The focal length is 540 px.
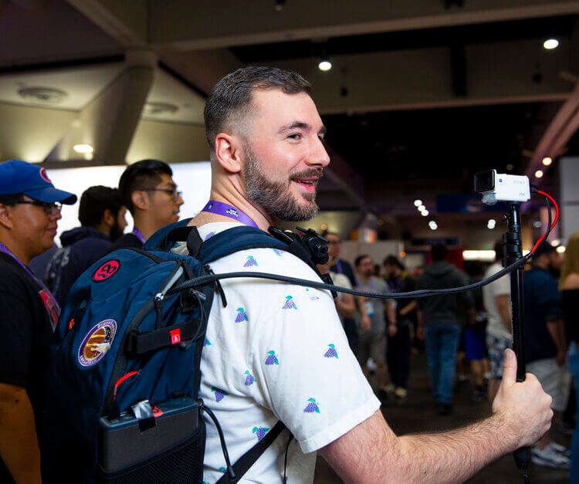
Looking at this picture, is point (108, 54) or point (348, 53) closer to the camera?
point (108, 54)

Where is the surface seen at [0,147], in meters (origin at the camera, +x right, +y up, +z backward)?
(-2.43, 0.80, -4.55)

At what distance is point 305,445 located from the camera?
2.55ft

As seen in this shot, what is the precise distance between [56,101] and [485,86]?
5.60 metres

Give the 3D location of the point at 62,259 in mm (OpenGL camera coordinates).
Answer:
(-1026, -80, -2439)

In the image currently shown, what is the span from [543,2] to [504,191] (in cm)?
471

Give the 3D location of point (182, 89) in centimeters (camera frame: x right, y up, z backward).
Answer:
(-127, 181, -644)

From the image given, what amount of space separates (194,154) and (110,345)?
17.7 feet

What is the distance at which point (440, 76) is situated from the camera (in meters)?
7.55

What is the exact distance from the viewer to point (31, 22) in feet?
18.5

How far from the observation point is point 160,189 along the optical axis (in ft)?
8.09

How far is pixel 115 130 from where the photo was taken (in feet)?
17.4

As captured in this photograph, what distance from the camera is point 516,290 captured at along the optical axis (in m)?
1.08

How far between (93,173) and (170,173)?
73 cm

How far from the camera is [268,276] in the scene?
0.82 metres

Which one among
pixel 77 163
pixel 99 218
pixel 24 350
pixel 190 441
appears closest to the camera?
pixel 190 441

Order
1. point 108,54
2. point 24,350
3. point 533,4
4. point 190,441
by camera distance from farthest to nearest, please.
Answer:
point 108,54 → point 533,4 → point 24,350 → point 190,441

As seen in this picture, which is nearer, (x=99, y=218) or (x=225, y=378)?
(x=225, y=378)

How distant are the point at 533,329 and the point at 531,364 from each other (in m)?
0.24

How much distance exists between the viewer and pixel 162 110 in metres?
6.57

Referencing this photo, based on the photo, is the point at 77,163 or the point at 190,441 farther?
the point at 77,163

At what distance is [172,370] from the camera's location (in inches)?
32.1

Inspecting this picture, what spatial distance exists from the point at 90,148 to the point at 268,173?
3577mm
